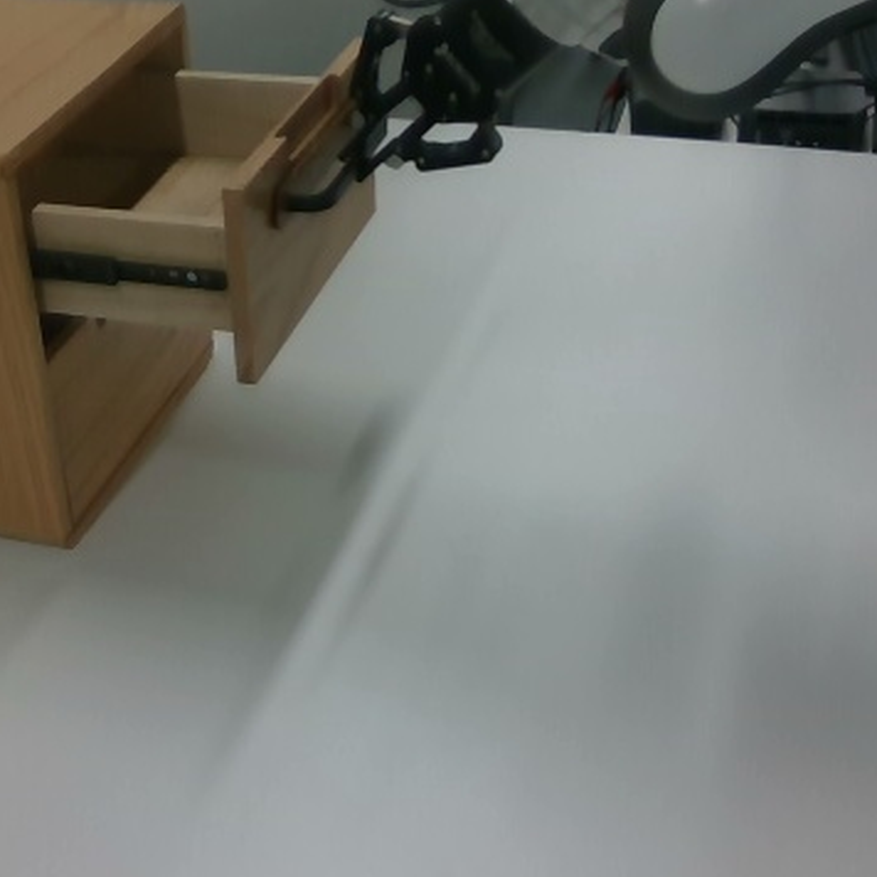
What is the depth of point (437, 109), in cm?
105.2
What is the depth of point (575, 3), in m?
0.956
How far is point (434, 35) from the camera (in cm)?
103.2
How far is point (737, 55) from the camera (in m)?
0.845
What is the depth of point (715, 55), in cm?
84.8
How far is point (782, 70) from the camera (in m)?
0.851
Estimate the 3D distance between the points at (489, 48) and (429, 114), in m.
0.074
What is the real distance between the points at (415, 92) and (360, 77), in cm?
4.1
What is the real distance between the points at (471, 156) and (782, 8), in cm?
27.0
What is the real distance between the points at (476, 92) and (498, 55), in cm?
4.6
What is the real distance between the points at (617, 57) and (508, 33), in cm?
9.1
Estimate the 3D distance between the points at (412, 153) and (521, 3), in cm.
15.0
